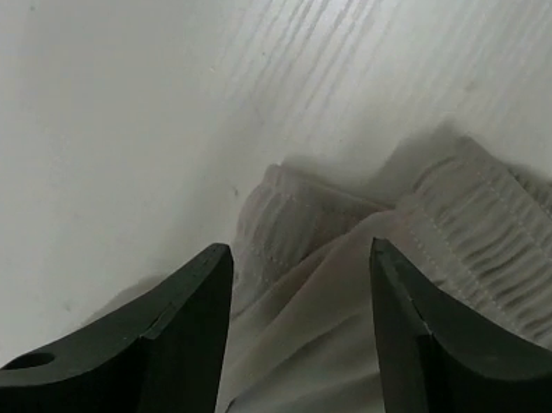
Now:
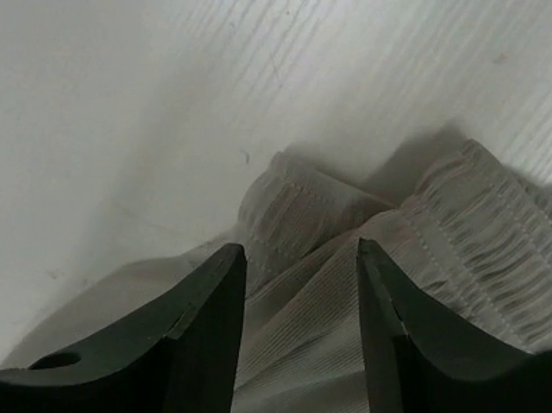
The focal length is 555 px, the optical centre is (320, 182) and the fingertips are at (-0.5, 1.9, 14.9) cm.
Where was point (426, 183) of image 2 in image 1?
[419, 182]
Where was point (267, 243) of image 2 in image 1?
[262, 253]
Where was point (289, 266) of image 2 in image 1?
[284, 273]
